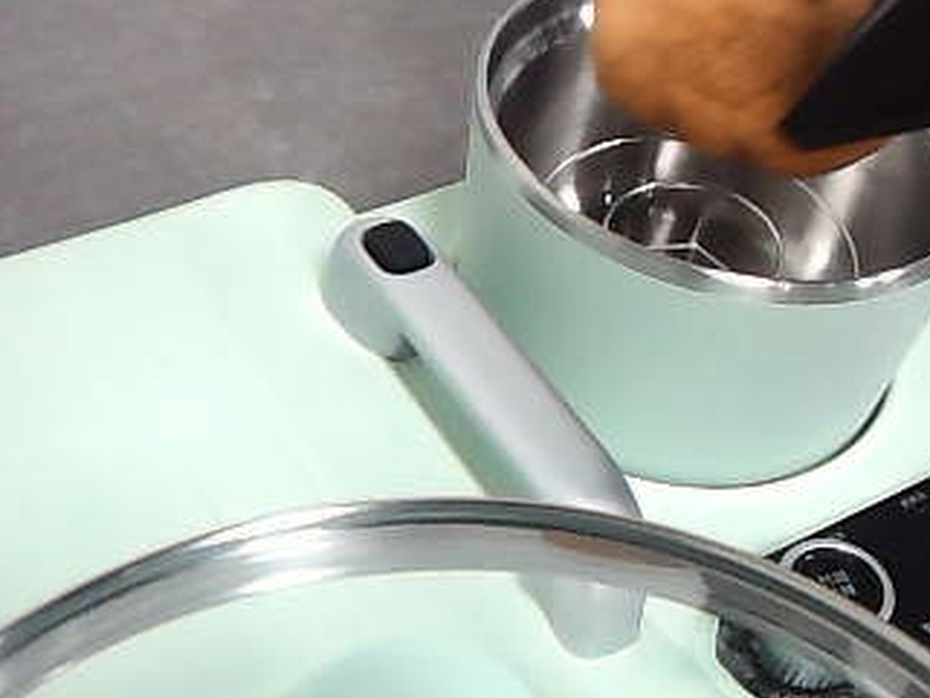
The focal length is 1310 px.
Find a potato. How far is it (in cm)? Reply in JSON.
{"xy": [717, 39], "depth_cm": 36.3}
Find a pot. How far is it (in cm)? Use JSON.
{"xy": [682, 322], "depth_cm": 36.1}
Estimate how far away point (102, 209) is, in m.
0.552
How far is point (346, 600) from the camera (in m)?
0.330
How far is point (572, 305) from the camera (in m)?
0.376
